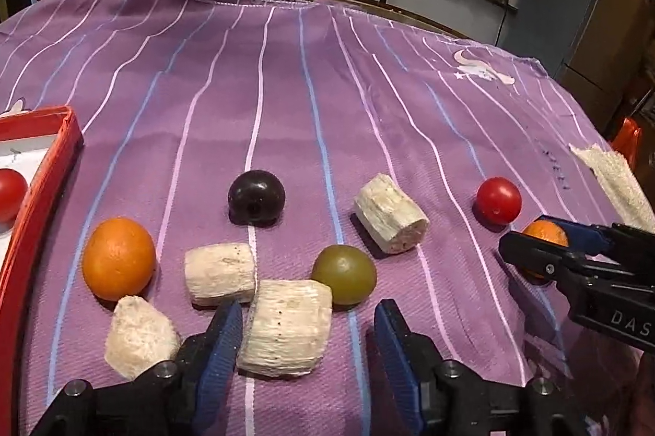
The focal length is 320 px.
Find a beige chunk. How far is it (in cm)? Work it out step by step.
Pixel: (288, 324)
Opposite edges: (247, 317), (328, 338)
Size in the image = sqrt((328 - 247)^2 + (338 - 317)^2) = 84 px
Real size: about 2.8 cm
Distance from the camera = focal length * real size / size in the image = 320 * 2.8 / 84 = 10.7 cm
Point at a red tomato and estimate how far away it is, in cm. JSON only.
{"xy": [496, 200], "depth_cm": 17.3}
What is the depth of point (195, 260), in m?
0.12
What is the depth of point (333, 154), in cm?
19.9
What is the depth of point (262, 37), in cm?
32.0
